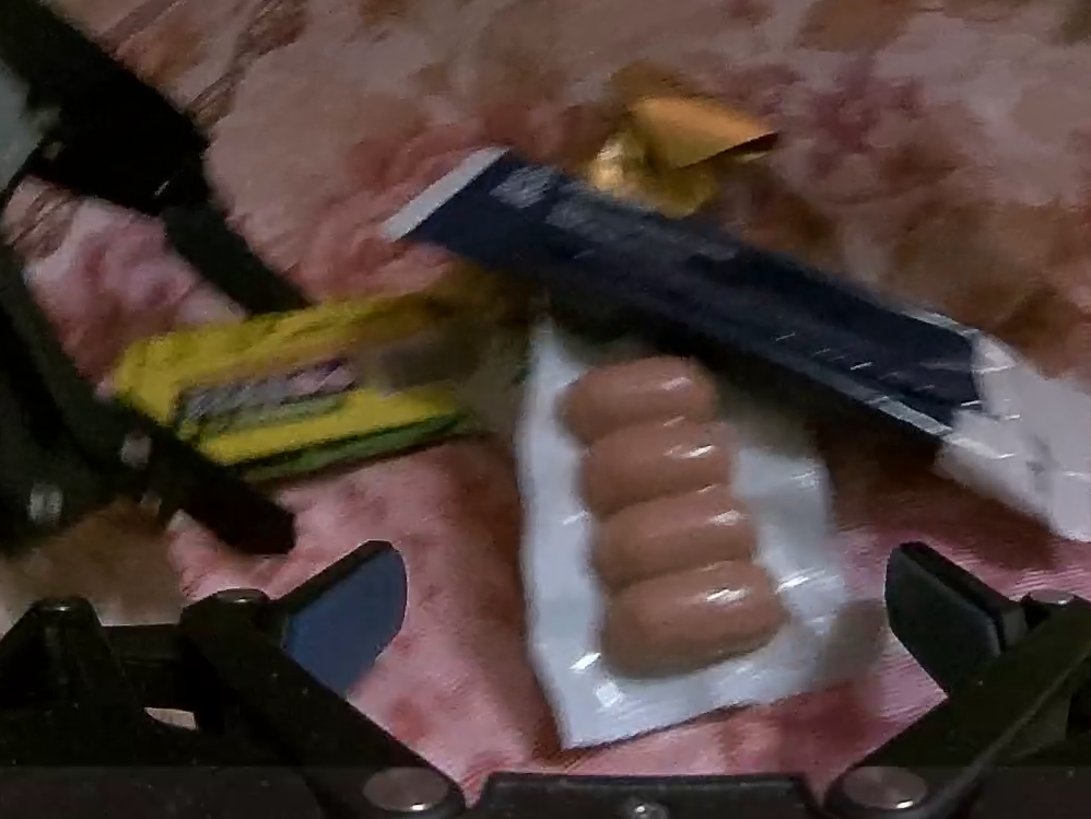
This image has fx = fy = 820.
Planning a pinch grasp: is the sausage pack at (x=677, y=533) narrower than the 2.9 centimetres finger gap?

no

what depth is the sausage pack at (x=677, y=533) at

~14.6 centimetres

